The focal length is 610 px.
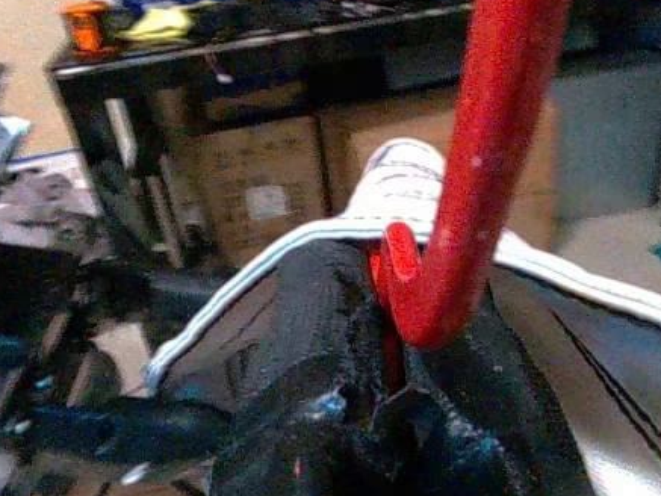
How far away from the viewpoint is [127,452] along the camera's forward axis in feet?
0.577

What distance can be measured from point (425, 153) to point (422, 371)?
3.37 inches

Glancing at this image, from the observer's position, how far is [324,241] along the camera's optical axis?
8.7 cm

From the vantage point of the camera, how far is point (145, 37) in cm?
108.4

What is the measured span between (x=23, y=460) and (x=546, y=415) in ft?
0.581

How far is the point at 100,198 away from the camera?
3.696 feet

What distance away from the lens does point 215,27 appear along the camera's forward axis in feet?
3.463

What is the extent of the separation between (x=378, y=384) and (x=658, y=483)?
0.062 meters

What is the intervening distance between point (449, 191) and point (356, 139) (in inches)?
44.68

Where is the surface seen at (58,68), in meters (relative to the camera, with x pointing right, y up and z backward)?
(-0.458, 0.302, -1.009)

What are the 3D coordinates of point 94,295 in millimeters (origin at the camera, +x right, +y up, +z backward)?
(-82, -16, -213)

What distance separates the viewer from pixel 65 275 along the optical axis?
0.197 meters

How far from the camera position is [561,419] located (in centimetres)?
6.4

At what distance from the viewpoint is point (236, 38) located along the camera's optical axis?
1028 millimetres

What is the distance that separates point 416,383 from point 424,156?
0.278 ft

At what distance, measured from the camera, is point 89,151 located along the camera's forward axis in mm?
1085

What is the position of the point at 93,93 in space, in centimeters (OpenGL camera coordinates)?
(-40.4, 26.5, -102.4)
